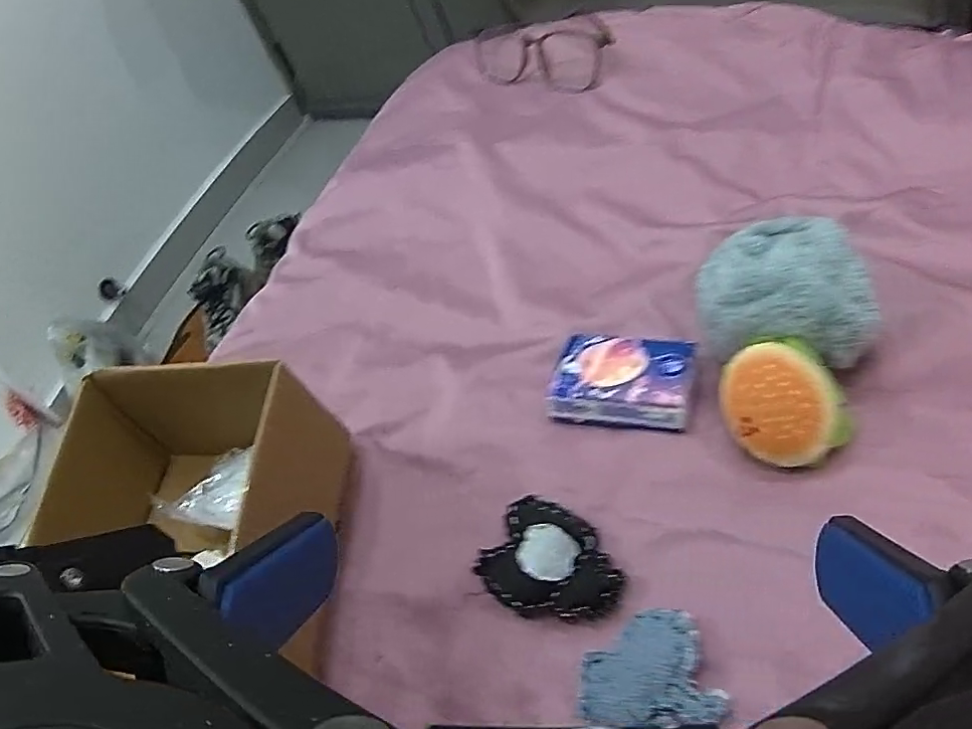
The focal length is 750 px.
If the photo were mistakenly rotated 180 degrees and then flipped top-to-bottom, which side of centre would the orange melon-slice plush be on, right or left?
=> left
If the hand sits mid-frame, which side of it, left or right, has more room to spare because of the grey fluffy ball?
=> left
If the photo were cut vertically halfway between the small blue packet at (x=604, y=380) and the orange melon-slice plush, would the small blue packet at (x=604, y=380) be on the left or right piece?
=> left
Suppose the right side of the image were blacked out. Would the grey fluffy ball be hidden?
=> yes
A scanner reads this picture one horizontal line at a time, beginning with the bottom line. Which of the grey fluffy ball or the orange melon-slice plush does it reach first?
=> the orange melon-slice plush
